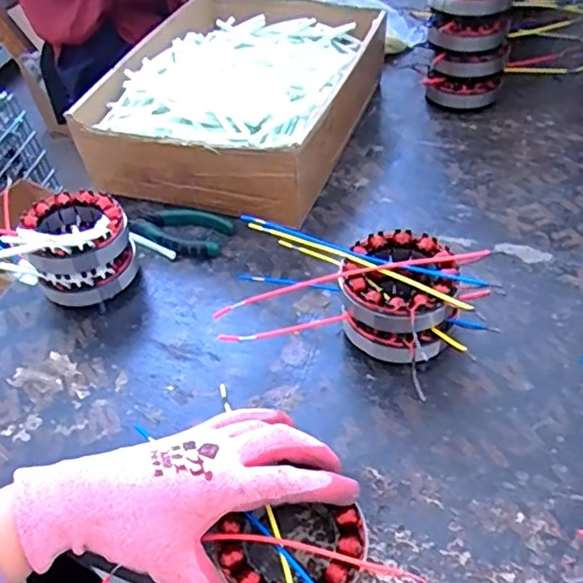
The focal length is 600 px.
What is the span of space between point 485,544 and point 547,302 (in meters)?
0.217

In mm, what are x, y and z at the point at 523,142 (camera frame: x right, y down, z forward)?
(250, -160, 663)

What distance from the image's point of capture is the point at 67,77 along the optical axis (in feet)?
3.433

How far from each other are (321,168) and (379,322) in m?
0.224

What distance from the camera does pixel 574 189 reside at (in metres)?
0.600

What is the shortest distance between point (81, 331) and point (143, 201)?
0.168 meters

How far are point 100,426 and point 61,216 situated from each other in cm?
19.3

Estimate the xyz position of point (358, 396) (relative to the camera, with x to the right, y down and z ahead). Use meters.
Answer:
(0.050, 0.078, 0.444)

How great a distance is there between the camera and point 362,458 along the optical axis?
1.333ft

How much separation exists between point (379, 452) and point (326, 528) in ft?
0.214

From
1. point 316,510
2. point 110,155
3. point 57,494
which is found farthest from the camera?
point 110,155

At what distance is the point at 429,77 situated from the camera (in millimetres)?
705

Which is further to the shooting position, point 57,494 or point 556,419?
point 556,419

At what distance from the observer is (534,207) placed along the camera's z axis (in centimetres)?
58.4

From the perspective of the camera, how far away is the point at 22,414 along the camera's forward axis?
1.466ft

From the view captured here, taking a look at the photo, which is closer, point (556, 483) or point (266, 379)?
point (556, 483)

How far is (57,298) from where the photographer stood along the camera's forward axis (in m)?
0.512

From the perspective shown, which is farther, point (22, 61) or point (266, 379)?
point (22, 61)

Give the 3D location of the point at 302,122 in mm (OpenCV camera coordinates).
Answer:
(10, -161, 585)

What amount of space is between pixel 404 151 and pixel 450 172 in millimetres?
59

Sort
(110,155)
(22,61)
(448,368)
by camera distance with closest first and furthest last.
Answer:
1. (448,368)
2. (110,155)
3. (22,61)

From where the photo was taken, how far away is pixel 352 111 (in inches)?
25.82

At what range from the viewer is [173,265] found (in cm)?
55.4
